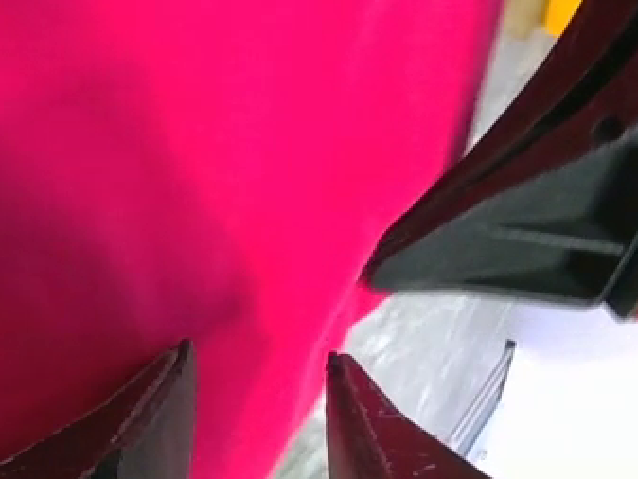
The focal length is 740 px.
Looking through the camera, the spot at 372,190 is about 228 millimeters away.
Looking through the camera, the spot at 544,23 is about 433 millimeters away.
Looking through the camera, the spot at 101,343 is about 138 millimeters away.
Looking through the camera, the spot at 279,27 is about 163 millimeters away.
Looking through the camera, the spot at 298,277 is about 201 millimeters away.
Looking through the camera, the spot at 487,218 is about 219 millimeters away.
